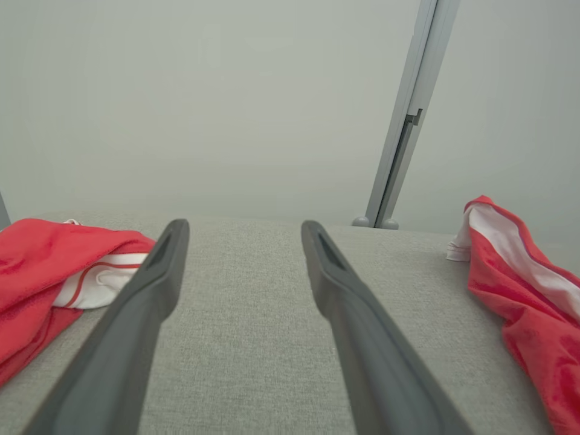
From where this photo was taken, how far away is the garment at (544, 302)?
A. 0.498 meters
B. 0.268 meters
B.
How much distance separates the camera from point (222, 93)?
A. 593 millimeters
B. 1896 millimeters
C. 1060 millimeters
A.
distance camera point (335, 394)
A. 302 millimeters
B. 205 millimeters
B.
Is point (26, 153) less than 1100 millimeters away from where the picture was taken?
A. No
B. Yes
B.
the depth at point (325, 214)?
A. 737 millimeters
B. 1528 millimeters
A.
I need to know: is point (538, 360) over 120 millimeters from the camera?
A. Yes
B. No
A.
